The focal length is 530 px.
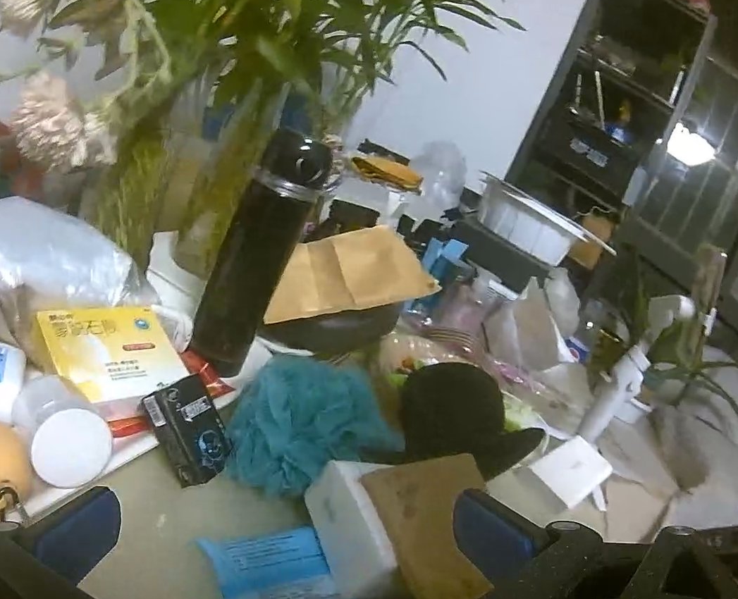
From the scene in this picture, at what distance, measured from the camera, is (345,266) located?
59.8 centimetres

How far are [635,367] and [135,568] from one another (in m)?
0.654

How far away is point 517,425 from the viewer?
0.633 m

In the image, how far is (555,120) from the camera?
4.592 ft

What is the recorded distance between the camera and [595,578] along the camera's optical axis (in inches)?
3.08

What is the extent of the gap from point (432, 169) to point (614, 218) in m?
0.621

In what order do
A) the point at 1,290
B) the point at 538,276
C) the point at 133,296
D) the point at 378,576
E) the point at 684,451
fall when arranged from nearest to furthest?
the point at 378,576 → the point at 1,290 → the point at 133,296 → the point at 538,276 → the point at 684,451

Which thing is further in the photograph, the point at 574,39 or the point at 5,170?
the point at 574,39

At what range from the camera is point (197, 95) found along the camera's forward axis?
44.4 centimetres

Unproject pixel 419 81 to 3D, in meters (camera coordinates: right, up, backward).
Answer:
(0.173, 0.673, -1.516)

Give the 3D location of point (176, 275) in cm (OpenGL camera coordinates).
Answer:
(-23.3, 3.3, -60.9)

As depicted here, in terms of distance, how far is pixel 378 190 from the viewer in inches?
32.00

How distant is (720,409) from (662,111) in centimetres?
106.8

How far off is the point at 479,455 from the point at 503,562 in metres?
0.363

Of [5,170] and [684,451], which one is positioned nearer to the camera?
[5,170]

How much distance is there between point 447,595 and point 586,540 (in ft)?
0.727

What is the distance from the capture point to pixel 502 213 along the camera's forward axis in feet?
3.311

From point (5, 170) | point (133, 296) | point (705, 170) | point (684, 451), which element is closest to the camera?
point (133, 296)

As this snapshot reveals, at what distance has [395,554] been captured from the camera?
28.6 cm

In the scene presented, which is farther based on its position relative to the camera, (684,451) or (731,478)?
(684,451)

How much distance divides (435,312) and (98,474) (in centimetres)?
67.4

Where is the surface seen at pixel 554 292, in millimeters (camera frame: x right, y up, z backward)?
(456, 26, -1233)

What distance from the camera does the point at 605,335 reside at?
1.584m
